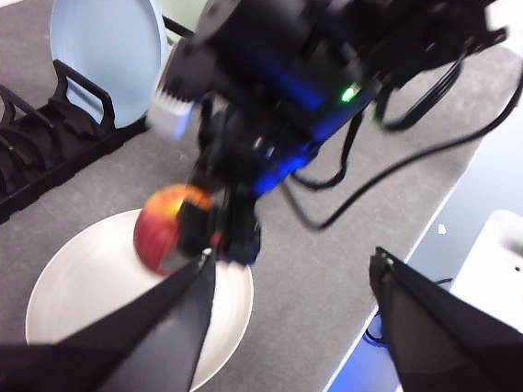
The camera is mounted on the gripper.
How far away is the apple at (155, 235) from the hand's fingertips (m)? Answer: approx. 0.164 m
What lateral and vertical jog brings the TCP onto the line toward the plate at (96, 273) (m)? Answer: 0.199 m to the left / 0.167 m down
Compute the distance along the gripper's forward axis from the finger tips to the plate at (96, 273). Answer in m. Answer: approx. 0.248 m
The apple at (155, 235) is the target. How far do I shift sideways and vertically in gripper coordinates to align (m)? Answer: 0.089 m to the left / 0.057 m down
